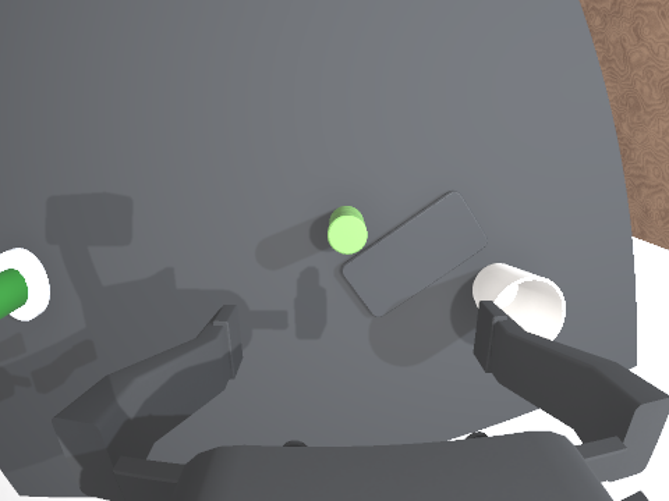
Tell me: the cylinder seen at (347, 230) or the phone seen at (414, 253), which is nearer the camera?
the cylinder
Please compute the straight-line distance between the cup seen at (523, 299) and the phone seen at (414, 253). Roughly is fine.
13 centimetres
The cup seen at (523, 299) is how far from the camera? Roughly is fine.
41 centimetres
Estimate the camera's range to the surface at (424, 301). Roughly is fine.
43 centimetres
